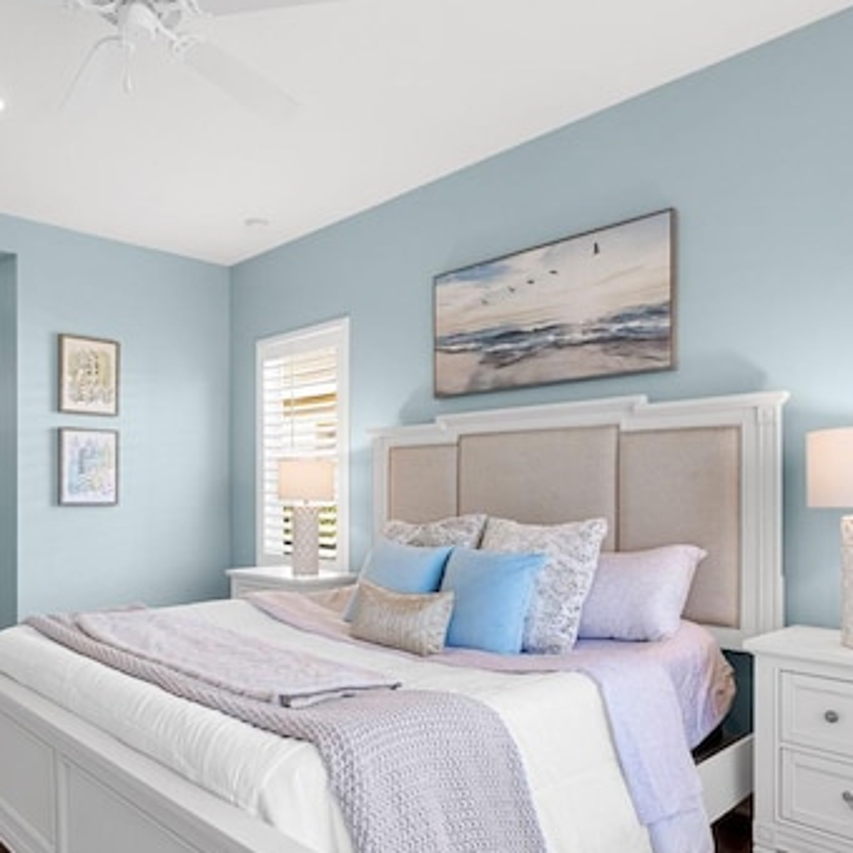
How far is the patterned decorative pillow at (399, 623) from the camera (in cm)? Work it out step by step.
Edge pixels: (349, 603), (449, 624)
True size ≈ 33.3 cm
Size in the image = √((449 - 349)² + (624 - 603)²) = 102 px
Focal length ≈ 790 px
Distance = focal length · true size / size in the image = 790 · 33.3 / 102 = 257.9 cm
